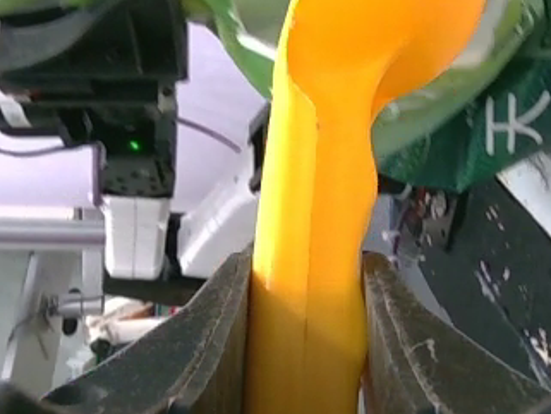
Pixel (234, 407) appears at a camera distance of 4.0 in.
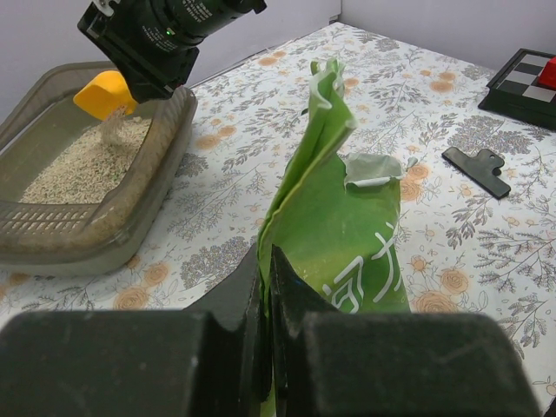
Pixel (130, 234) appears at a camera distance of 14.8 in.
